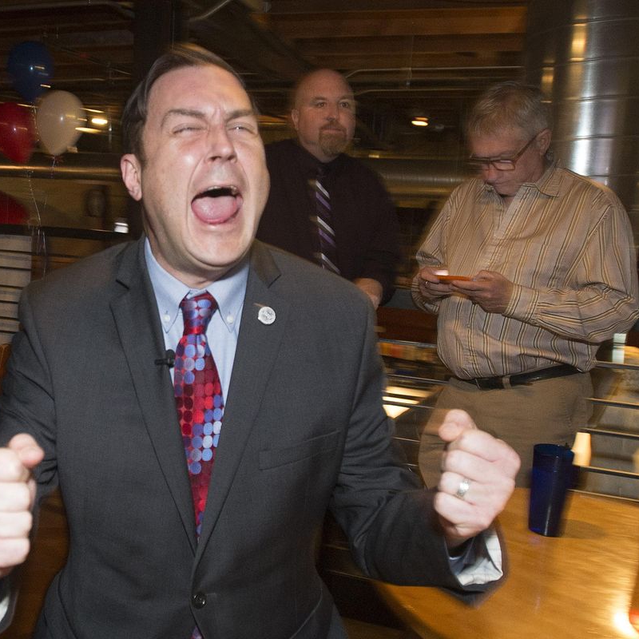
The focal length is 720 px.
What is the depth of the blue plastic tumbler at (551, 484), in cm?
142.7
